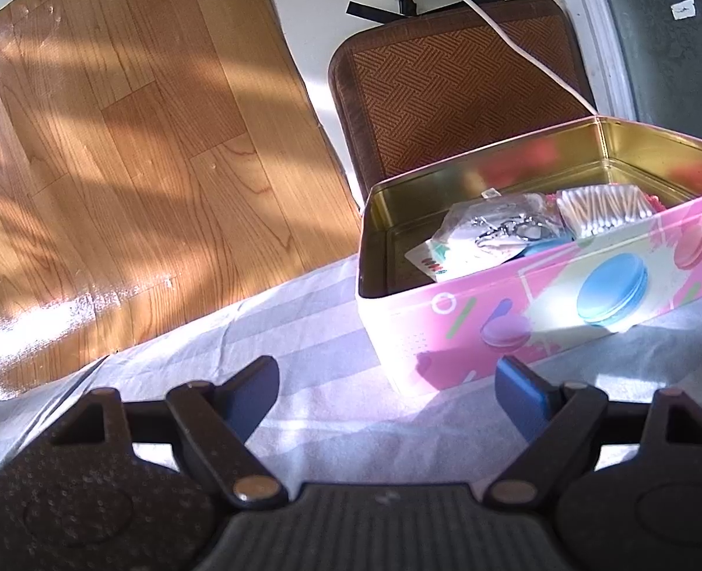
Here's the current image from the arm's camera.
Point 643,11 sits 14.4 inches from the camera.
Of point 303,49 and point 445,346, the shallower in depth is point 445,346.
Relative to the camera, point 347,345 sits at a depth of 13.6 inches.
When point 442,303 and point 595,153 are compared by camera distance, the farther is point 595,153.
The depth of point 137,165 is 20.8 inches.
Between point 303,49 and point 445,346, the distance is 17.3 inches.
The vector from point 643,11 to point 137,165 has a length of 27.3 inches.
